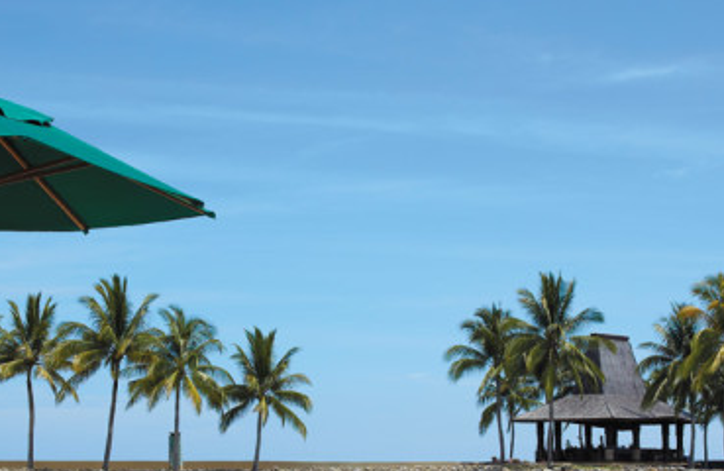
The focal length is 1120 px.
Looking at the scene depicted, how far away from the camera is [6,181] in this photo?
5833 mm

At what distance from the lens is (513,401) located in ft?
152

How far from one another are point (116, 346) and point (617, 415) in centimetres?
1889

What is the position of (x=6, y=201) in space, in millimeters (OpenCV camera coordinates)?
(-2016, -195, 6394)

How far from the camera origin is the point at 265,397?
139 feet

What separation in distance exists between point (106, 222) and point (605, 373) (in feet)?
130

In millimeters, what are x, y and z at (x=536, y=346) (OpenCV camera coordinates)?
(6590, 4181, 42357)

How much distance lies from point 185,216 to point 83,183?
58cm

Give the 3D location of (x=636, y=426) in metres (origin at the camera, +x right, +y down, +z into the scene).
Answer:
(11.17, 7.78, 45.68)

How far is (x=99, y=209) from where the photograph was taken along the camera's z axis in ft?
20.7

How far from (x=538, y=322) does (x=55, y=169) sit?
38055 millimetres

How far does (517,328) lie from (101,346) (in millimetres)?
15720

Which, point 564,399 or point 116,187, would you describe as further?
point 564,399

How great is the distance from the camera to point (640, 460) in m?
44.7

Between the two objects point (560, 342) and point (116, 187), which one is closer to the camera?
point (116, 187)

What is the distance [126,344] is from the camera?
41075 millimetres

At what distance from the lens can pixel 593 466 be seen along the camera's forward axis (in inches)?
1659

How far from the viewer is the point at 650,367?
4487 cm

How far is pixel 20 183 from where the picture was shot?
615cm

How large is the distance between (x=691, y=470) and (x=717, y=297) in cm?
672
